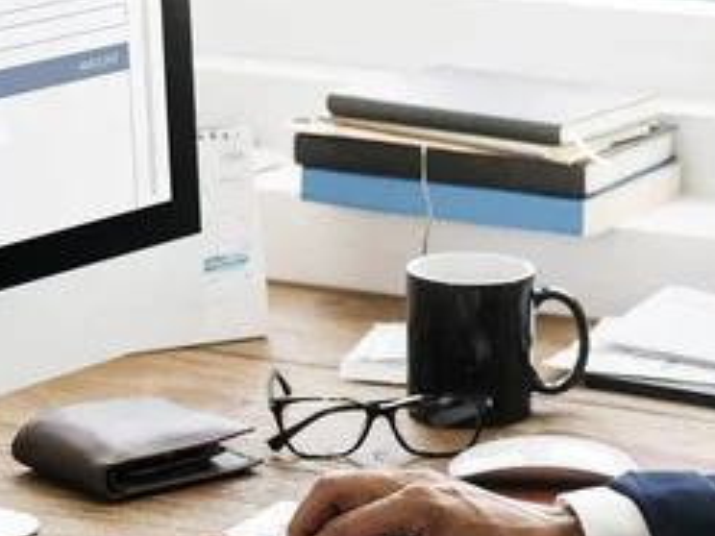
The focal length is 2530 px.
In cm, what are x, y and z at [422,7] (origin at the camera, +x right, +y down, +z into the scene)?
(7, -26, 256)

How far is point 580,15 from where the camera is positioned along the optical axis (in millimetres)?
2494

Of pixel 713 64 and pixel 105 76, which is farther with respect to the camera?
pixel 713 64

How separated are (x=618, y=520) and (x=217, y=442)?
36cm

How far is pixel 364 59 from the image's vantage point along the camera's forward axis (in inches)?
103

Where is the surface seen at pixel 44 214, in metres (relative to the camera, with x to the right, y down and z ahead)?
(-0.22, -0.04, 1.78)

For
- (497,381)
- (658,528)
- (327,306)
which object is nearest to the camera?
(658,528)

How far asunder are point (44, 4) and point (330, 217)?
2.06 ft

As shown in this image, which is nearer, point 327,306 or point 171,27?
point 171,27

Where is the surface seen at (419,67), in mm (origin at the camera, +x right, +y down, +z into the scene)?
(62, -200, 2535)

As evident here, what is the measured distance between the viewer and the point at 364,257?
7.66 ft

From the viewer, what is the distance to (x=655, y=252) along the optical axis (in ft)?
7.39

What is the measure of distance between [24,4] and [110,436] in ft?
1.03

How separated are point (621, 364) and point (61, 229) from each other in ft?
1.68

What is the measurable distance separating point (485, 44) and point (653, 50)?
0.17 meters

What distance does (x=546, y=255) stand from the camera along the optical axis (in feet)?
7.48

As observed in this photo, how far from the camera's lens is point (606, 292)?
2279 millimetres

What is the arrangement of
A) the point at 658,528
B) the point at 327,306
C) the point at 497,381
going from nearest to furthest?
1. the point at 658,528
2. the point at 497,381
3. the point at 327,306

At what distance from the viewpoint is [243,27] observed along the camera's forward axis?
266 cm

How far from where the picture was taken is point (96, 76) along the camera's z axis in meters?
1.80

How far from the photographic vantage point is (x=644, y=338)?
209 centimetres

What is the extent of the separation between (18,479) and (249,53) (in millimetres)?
942

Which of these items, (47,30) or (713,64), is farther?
(713,64)
